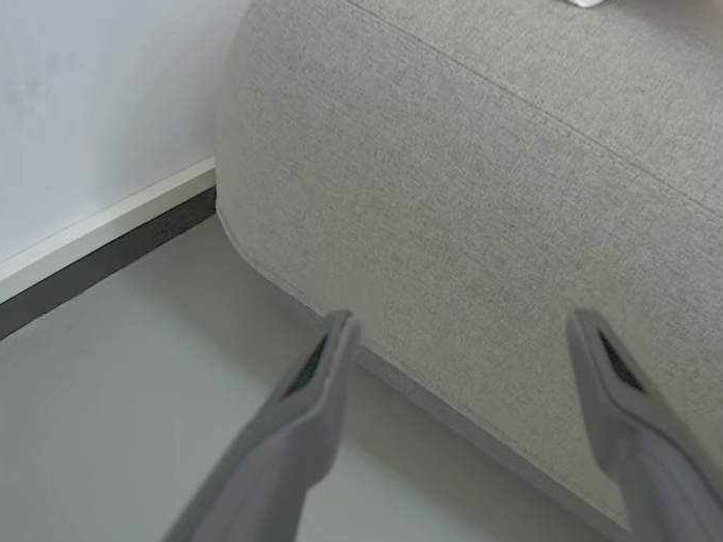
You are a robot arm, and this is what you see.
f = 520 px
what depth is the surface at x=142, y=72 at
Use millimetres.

443

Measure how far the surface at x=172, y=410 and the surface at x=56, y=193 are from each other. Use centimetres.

19.7

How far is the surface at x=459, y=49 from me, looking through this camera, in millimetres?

273

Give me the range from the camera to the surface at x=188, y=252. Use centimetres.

57.5

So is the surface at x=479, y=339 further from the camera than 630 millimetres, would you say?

No.

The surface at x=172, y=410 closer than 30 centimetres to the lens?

No.

